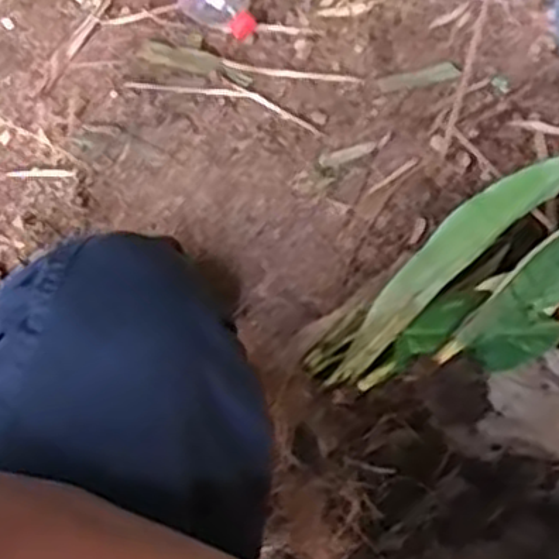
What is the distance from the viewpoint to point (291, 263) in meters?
1.036

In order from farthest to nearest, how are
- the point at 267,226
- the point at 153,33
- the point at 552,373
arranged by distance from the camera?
1. the point at 153,33
2. the point at 267,226
3. the point at 552,373

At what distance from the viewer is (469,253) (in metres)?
0.956

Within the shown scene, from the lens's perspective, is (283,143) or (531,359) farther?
(283,143)

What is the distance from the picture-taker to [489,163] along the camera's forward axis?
112.8 cm

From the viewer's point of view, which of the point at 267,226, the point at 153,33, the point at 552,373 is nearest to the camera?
the point at 552,373

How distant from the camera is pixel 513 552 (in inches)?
30.52

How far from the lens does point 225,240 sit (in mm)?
1059

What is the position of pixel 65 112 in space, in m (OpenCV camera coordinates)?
(-0.262, -0.203, 1.136)

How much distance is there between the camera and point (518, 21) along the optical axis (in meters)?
1.238

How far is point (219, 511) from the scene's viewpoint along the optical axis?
44.7cm

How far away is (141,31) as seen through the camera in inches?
48.05

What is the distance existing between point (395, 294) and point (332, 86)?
347mm

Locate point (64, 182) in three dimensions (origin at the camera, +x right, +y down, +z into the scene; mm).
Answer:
(-254, -113, 1084)

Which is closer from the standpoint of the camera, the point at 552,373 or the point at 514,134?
the point at 552,373

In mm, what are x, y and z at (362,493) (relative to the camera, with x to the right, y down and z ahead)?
(71, 184, 778)

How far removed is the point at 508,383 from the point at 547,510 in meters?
0.160

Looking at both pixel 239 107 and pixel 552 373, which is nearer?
pixel 552 373

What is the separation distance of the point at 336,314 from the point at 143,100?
38.8 cm

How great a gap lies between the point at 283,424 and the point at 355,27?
0.666 m

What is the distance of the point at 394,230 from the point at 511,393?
0.236 m

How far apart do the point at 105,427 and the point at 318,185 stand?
727 mm

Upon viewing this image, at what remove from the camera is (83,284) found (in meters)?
0.412
